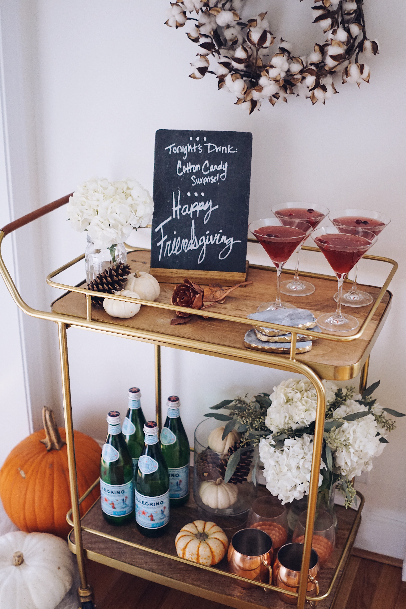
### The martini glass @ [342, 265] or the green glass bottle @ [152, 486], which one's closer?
The martini glass is nearer.

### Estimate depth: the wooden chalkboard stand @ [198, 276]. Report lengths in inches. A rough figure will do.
About 67 inches.

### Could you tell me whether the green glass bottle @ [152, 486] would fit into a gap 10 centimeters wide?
Yep

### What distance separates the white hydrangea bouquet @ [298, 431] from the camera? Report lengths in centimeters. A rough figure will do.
Approximately 167 centimeters.

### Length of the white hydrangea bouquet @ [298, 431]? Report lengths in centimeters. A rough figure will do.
It's 37 centimeters long.

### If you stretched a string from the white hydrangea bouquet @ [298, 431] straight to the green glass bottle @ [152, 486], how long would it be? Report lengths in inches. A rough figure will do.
Around 14 inches, point to point.

